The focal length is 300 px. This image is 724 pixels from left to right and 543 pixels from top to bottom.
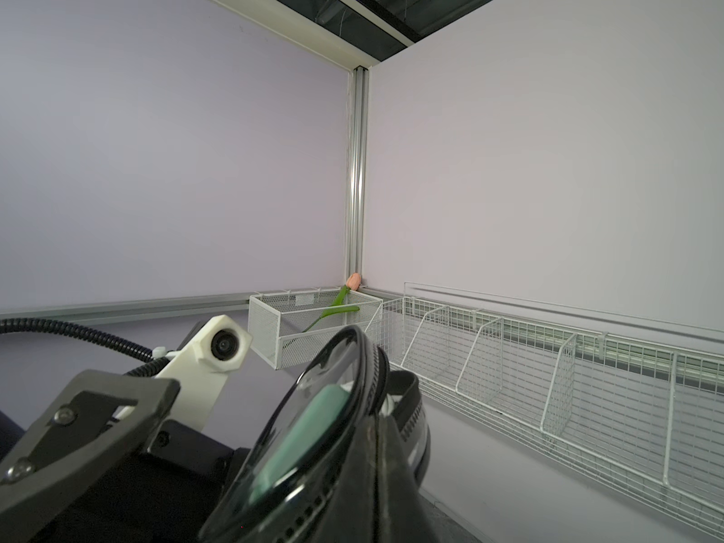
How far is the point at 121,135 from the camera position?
1.692 ft

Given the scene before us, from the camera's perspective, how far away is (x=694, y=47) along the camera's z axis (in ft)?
1.145

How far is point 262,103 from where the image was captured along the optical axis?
670mm

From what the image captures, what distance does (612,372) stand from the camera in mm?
431

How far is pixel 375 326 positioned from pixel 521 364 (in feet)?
1.054

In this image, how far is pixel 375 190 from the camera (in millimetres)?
793

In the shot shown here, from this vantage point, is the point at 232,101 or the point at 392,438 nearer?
the point at 392,438

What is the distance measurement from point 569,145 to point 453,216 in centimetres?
22.1

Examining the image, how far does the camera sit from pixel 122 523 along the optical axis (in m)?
0.136

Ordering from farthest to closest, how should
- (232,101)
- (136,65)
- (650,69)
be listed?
(232,101), (136,65), (650,69)

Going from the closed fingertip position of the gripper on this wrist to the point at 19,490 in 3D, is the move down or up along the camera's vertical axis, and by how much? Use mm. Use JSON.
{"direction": "down", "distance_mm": 20}

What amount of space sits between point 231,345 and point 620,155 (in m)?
0.526

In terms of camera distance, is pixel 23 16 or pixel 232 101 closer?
pixel 23 16

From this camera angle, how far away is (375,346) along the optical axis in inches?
4.87

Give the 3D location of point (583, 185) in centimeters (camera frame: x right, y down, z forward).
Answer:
(33.1, -12.0, 43.9)

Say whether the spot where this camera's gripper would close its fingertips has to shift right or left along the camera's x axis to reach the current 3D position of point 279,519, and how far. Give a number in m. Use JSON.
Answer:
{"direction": "left", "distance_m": 0.028}

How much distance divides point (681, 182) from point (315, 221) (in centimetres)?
66.3

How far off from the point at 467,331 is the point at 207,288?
1.732 ft

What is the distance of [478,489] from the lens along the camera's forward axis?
602 mm

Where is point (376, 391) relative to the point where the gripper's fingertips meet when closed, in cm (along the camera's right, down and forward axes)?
(0.2, -0.9, 1.2)

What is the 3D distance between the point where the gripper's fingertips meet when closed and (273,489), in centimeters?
3.4

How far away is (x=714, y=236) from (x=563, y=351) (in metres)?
0.224

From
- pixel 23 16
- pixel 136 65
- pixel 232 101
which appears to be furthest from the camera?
pixel 232 101

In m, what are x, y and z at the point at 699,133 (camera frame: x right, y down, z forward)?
(0.407, -0.155, 0.348)

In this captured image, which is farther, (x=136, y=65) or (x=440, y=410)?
(x=440, y=410)

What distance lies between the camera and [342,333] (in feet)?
0.456

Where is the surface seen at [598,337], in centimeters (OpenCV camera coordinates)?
(33.9, 8.8, 42.6)
